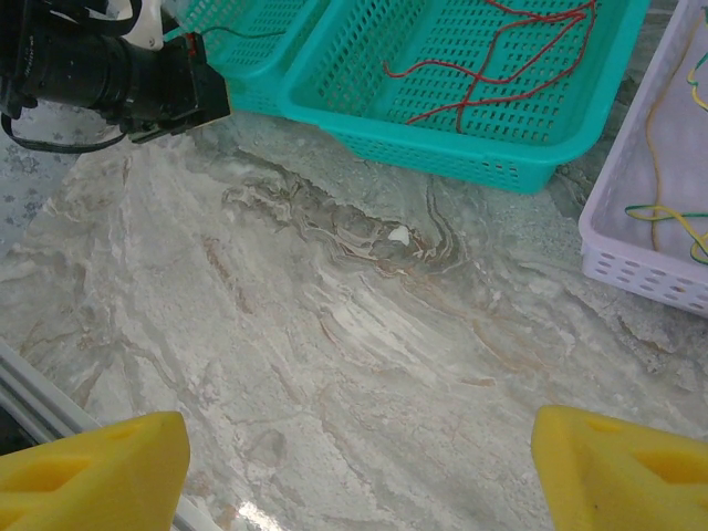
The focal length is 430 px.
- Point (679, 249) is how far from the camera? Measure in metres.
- I'd estimate 0.32 metres.
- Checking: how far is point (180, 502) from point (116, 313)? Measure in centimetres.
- Somewhere around 22 centimetres.
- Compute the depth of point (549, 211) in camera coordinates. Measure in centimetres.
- It's about 37 centimetres away.
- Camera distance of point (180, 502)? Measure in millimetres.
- It's about 368 millimetres away.
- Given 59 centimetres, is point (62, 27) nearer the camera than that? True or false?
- true
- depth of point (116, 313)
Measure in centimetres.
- Somewhere near 48 centimetres.
